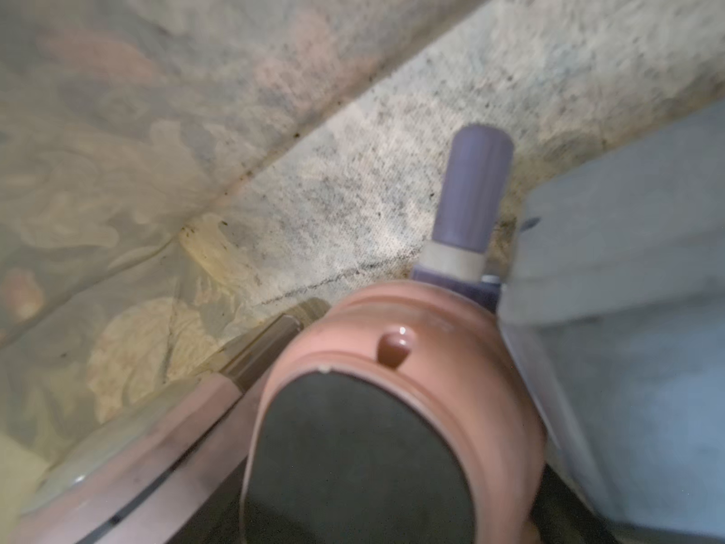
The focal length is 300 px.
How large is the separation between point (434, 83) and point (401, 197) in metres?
0.034

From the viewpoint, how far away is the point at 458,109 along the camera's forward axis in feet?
0.289

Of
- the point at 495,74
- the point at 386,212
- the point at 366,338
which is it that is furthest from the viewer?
the point at 386,212

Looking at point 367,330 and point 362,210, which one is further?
point 362,210

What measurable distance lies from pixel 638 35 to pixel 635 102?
0.013 m

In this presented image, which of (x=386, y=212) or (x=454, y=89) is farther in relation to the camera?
(x=386, y=212)

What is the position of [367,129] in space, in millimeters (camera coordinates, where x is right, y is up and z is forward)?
(2, 44, 102)

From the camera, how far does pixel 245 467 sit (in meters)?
0.075

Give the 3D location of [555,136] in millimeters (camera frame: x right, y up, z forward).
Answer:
(52, 34, 83)

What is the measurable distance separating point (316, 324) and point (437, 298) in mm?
28

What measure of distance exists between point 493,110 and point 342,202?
0.060 m

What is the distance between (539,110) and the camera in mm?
81

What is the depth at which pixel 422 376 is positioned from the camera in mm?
57

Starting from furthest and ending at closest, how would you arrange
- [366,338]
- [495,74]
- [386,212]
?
1. [386,212]
2. [495,74]
3. [366,338]

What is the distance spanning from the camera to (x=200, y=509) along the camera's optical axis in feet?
0.214

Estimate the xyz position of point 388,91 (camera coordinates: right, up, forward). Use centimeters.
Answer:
(0.8, 5.1, 9.3)

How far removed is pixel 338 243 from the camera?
0.440 feet

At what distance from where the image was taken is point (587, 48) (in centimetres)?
7.2

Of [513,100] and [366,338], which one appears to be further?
[513,100]

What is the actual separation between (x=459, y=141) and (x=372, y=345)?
47mm

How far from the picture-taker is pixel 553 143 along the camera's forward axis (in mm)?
84

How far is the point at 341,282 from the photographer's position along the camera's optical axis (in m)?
0.145

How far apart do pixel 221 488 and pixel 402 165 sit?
99 millimetres
